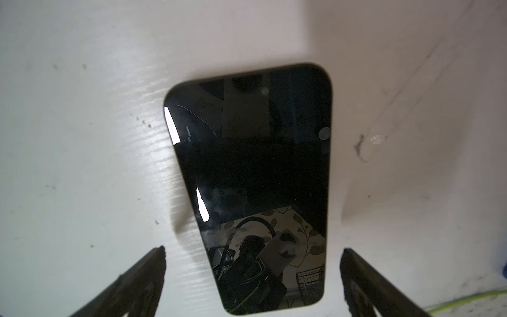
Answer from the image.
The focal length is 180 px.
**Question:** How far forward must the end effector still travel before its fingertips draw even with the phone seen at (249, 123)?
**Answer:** 15 millimetres.

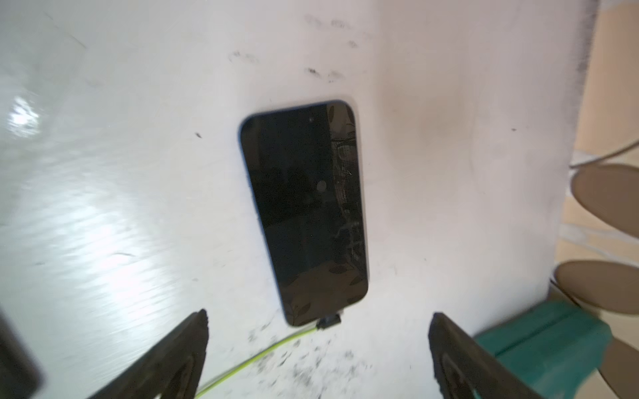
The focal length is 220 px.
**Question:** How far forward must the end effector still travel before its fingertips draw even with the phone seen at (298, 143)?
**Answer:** 72 millimetres.

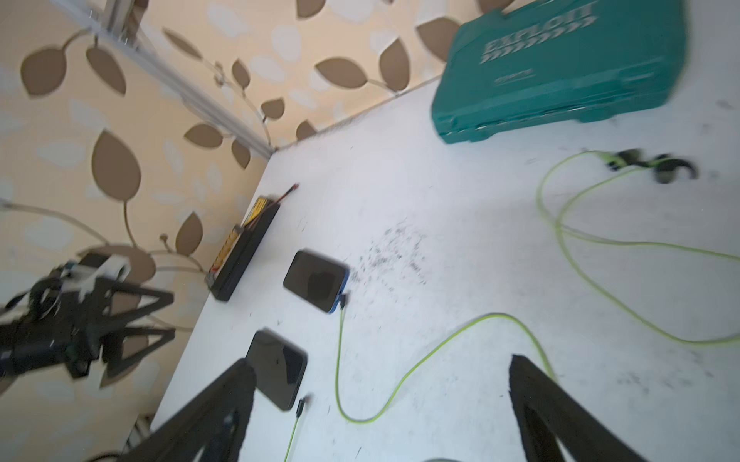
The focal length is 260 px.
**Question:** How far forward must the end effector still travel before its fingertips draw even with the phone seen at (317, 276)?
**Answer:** 296 millimetres.

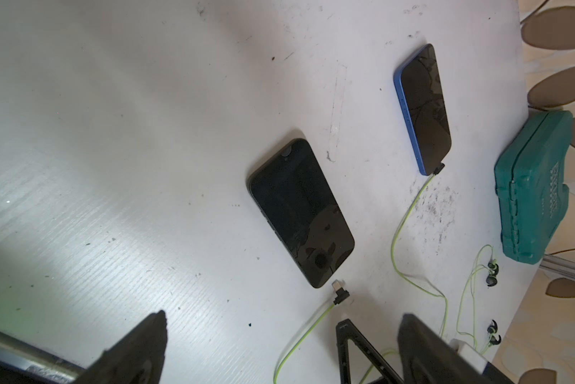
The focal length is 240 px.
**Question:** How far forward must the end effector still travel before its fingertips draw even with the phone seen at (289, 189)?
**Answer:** 138 millimetres.

